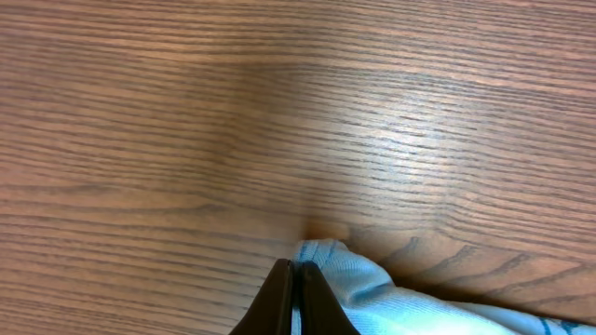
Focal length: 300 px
From the camera, how far is the surface at (508, 72)?
a: 16.2 cm
b: 9.3 cm
a
Give me the range from the camera to the surface at (448, 197).
a: 3.6 cm
b: 7.8 cm
c: 17.1 cm
c
Distance from camera to the surface at (501, 82): does it exceed 9.6 cm?
a: Yes
b: No
a
Quick one: depth of the surface at (19, 168)?
a: 18.4 cm
b: 37.2 cm
a
Range to the surface at (285, 243)?
a: 35.6 cm
b: 140.4 cm
c: 70.7 cm
d: 17.9 cm
d
Along the viewing direction, how far away is the surface at (343, 240)?
a: 17.7 cm
b: 8.6 cm
c: 12.3 cm
d: 6.0 cm
a
